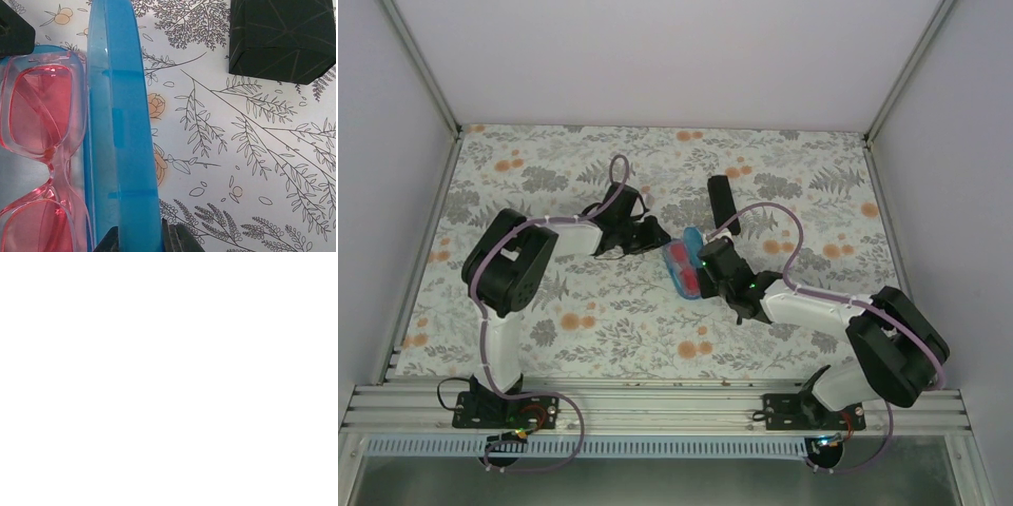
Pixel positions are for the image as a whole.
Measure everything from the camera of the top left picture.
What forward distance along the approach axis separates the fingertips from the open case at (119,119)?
about 10mm
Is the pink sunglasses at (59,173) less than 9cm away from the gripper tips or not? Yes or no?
yes
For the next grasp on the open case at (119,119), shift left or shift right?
left
